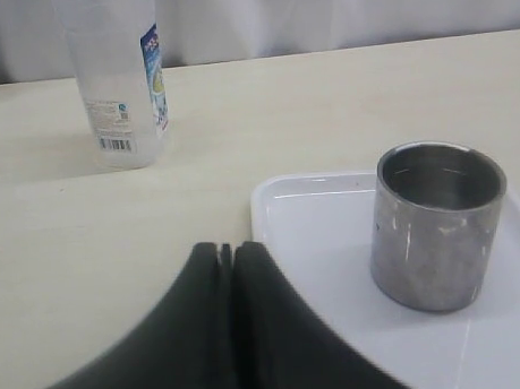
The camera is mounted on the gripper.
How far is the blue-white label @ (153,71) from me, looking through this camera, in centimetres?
Estimated at 46.5 cm.
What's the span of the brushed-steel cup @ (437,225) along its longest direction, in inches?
It comes to about 4.0 in.
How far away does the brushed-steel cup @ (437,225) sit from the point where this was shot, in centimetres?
It's roughly 30.4 cm from the lens.
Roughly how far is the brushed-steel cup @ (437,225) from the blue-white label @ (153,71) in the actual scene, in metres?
roughly 0.264 m
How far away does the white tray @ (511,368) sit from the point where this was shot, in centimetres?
The camera is 30.5 cm from the white tray @ (511,368).
